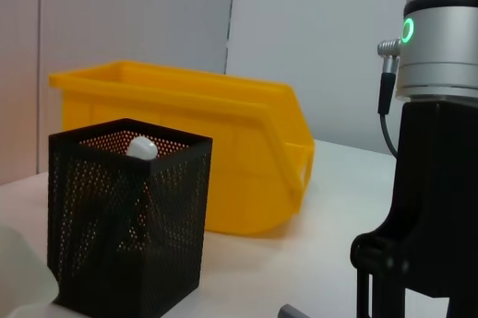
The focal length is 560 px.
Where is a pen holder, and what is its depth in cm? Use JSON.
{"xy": [127, 215], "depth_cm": 32.3}
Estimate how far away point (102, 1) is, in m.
0.630
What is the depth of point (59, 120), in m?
0.601
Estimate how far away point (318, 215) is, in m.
0.571
